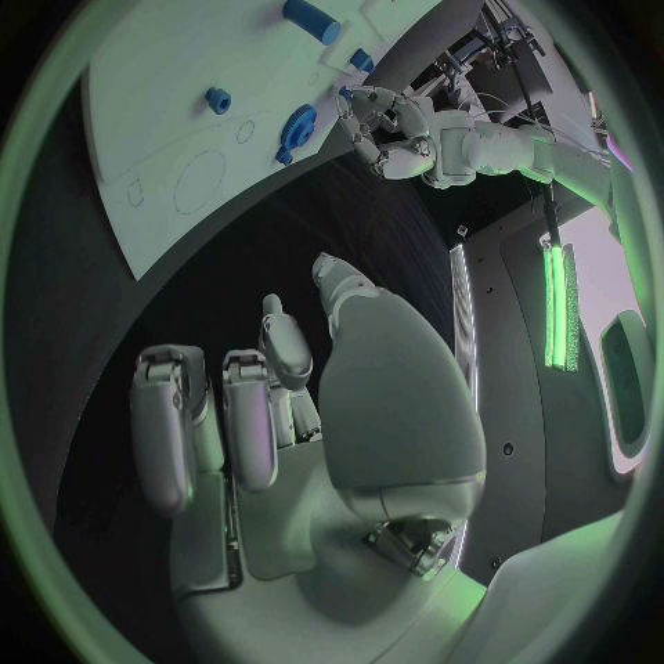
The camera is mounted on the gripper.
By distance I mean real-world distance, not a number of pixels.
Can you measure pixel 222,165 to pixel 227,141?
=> About 26 millimetres.
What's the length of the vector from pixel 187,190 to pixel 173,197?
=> About 17 millimetres.
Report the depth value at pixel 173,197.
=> About 122 millimetres.
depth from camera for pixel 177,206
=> About 136 millimetres.
